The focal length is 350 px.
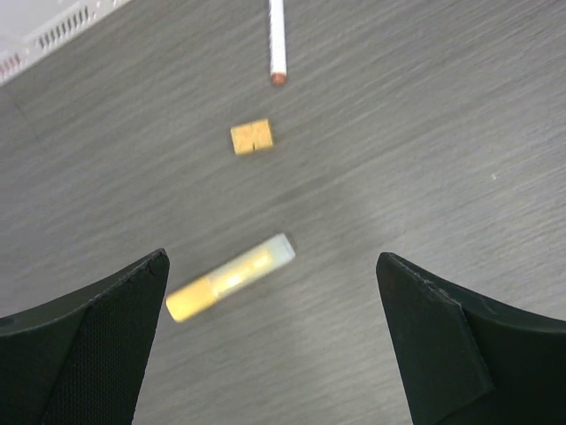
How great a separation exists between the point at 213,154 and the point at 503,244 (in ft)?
0.802

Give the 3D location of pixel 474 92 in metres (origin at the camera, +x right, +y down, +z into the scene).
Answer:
(0.147, -0.094, 0.266)

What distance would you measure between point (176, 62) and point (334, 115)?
0.488ft

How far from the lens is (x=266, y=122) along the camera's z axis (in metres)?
0.281

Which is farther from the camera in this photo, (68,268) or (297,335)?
(68,268)

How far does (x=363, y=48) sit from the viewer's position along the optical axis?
27.9 cm

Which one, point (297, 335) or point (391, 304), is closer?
point (391, 304)

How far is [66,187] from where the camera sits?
326 mm

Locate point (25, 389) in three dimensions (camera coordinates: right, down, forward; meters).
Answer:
(-0.048, 0.032, 0.063)

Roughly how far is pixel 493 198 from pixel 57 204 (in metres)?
0.382

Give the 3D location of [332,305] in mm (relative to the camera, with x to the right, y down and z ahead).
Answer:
(40, 75, 287)

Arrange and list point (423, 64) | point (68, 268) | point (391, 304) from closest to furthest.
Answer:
point (391, 304) → point (423, 64) → point (68, 268)

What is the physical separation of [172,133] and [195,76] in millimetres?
53

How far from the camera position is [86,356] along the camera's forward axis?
3.29 inches

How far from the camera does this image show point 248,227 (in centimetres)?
29.7

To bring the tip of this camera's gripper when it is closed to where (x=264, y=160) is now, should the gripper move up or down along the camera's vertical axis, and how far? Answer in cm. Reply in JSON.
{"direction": "up", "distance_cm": 6.4}

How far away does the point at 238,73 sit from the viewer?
29.7 centimetres

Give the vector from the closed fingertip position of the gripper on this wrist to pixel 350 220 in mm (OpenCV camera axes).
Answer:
(58, -13, 134)

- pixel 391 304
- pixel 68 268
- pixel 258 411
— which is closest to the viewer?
pixel 391 304

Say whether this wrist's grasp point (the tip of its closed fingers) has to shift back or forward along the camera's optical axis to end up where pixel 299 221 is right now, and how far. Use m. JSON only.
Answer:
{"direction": "forward", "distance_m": 0.141}

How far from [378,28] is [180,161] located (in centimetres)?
19.8

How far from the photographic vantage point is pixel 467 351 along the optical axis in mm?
82

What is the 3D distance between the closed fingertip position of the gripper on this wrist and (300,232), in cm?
14.2

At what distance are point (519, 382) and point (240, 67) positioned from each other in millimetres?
292

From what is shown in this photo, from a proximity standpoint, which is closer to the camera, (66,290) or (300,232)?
(300,232)

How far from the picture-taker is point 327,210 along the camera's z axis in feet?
0.939

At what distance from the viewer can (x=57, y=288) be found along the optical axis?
1.081 ft
